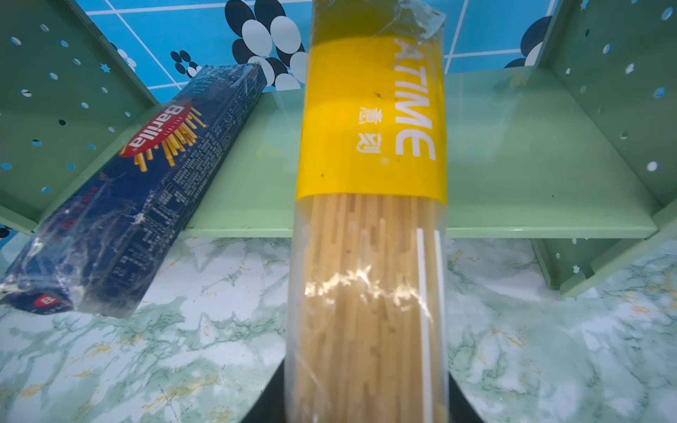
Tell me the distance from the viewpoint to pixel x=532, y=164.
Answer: Approx. 181mm
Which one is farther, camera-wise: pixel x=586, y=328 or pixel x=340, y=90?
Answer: Pixel x=586, y=328
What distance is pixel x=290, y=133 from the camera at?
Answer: Approx. 245mm
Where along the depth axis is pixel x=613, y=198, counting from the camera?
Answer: Approx. 156mm
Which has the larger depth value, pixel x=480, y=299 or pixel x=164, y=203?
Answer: Pixel x=480, y=299
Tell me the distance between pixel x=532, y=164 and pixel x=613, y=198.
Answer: Approx. 50mm
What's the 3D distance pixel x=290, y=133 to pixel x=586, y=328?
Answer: Approx. 334mm
